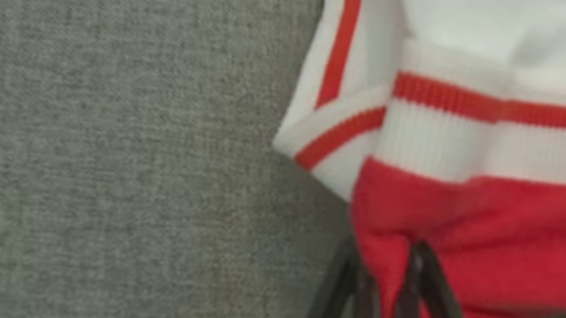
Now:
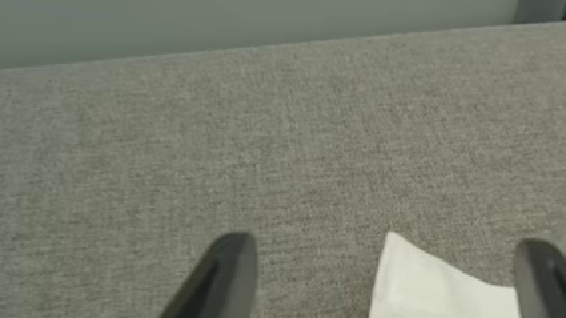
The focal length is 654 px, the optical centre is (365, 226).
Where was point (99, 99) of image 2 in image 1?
out of view
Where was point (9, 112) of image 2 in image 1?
out of view
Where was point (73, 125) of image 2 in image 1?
out of view
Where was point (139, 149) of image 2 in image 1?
out of view
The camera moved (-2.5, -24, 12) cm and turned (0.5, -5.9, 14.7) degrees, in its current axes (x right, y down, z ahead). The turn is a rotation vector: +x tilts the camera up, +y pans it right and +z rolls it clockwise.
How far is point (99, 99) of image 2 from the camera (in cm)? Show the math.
In image 1: out of view, so can't triangulate
Estimated depth ~ 20.6 cm
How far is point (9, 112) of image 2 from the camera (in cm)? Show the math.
In image 1: out of view, so can't triangulate
Estimated depth ~ 20.0 cm
